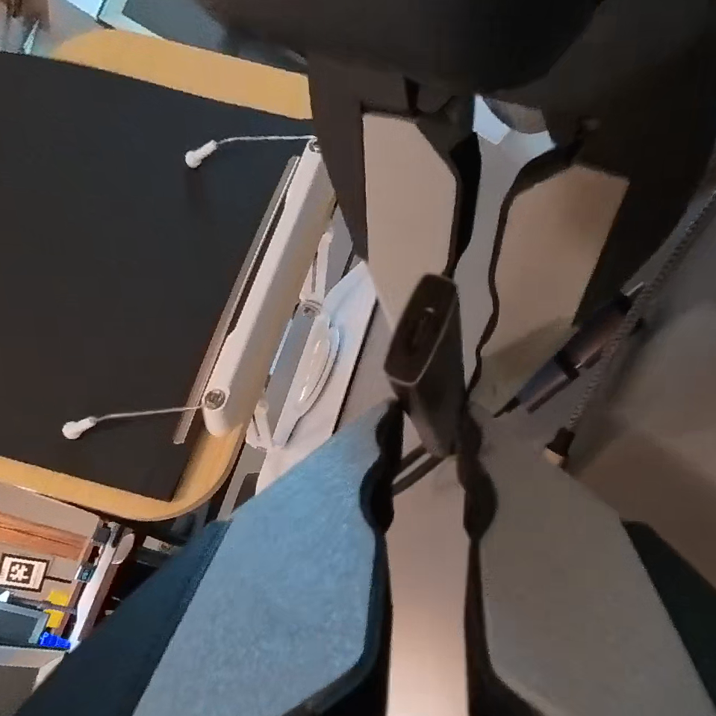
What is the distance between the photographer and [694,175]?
0.128 metres

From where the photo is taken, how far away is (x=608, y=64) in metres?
0.122

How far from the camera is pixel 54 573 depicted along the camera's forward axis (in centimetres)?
467.4

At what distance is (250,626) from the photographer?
2.93 inches

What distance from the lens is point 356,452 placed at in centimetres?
11.0

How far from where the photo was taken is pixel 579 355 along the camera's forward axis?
209 millimetres

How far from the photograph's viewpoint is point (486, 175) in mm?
384

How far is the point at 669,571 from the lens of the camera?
77 mm

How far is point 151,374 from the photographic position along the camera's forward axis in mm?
394
